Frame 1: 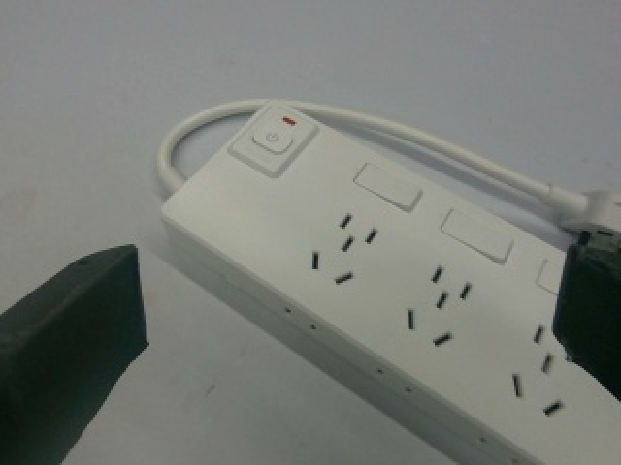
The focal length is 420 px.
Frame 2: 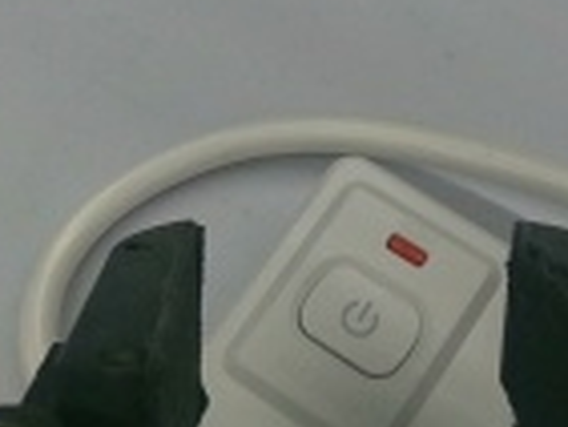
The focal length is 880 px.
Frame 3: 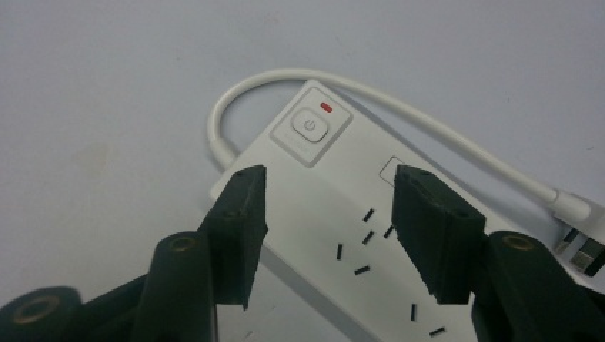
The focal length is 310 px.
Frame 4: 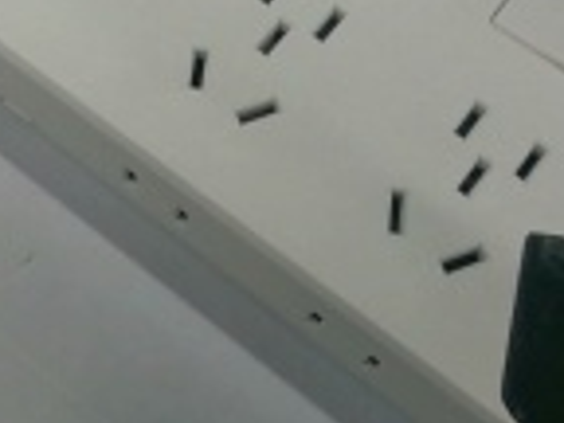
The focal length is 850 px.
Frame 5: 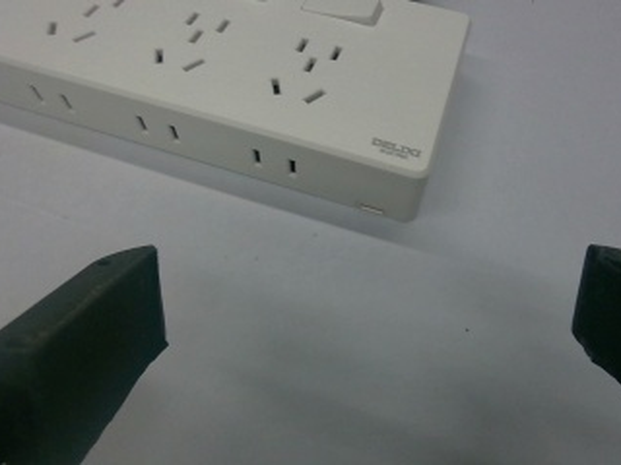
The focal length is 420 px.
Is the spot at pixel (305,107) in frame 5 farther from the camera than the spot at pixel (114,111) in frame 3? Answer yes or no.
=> No.
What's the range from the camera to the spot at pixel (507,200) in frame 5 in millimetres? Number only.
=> 147
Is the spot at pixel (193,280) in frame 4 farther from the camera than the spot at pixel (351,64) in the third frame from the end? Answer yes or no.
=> No.
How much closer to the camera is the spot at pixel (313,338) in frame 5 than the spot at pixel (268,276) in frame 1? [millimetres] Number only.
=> 46
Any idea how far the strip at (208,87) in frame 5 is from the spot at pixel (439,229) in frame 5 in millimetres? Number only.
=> 91
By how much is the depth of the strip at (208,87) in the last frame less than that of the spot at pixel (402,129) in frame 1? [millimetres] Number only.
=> 68
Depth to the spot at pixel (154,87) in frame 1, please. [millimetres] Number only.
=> 248
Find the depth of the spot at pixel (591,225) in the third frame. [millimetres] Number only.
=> 152
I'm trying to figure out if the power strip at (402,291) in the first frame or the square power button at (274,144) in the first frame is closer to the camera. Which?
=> power strip
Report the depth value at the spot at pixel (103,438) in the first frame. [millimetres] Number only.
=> 160
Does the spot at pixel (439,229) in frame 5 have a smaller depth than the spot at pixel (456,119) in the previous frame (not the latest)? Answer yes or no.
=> Yes.
